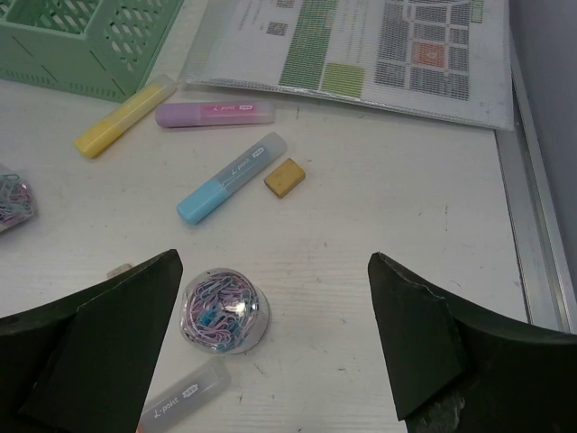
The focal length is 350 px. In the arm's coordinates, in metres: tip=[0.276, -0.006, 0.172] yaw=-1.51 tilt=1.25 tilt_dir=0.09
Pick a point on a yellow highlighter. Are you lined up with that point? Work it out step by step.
Yellow highlighter: at (103, 134)
Spot straight below the gripper: (295, 308)
Gap right in the image ≈ -0.190 m
Gap up in the image ≈ 0.163 m
Image right, in the arm's axes = (cos(yaw), sin(yaw)) = (cos(-1.51), sin(-1.51)) = (0.061, -0.998)
Image up, in the arm's axes = (-sin(yaw), cos(yaw)) = (0.998, 0.061)
Move = gap right * image right + gap up * image up = -0.190 * (0.061, -0.998) + 0.163 * (0.998, 0.061) = (0.151, 0.200) m
New position = tip + move = (0.276, -0.006) + (0.151, 0.200) = (0.427, 0.194) m
Distance to move = sqrt(0.151^2 + 0.200^2) = 0.251 m
Lined up (within 0.02 m)? 0.251 >= 0.02, so no
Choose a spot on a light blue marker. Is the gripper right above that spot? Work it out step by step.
Light blue marker: at (251, 162)
Spot straight below the gripper: (295, 308)
Gap right in the image ≈ -0.041 m
Gap up in the image ≈ 0.129 m
Image right, in the arm's axes = (cos(yaw), sin(yaw)) = (cos(-1.51), sin(-1.51)) = (0.061, -0.998)
Image up, in the arm's axes = (-sin(yaw), cos(yaw)) = (0.998, 0.061)
Move = gap right * image right + gap up * image up = -0.041 * (0.061, -0.998) + 0.129 * (0.998, 0.061) = (0.126, 0.049) m
New position = tip + move = (0.276, -0.006) + (0.126, 0.049) = (0.402, 0.043) m
Distance to move = sqrt(0.126^2 + 0.049^2) = 0.135 m
Lined up (within 0.02 m)? 0.135 >= 0.02, so no
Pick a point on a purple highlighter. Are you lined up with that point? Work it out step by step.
Purple highlighter: at (183, 115)
Spot straight below the gripper: (295, 308)
Gap right in the image ≈ -0.111 m
Gap up in the image ≈ 0.182 m
Image right, in the arm's axes = (cos(yaw), sin(yaw)) = (cos(-1.51), sin(-1.51)) = (0.061, -0.998)
Image up, in the arm's axes = (-sin(yaw), cos(yaw)) = (0.998, 0.061)
Move = gap right * image right + gap up * image up = -0.111 * (0.061, -0.998) + 0.182 * (0.998, 0.061) = (0.175, 0.122) m
New position = tip + move = (0.276, -0.006) + (0.175, 0.122) = (0.451, 0.116) m
Distance to move = sqrt(0.175^2 + 0.122^2) = 0.213 m
Lined up (within 0.02 m)? 0.213 >= 0.02, so no
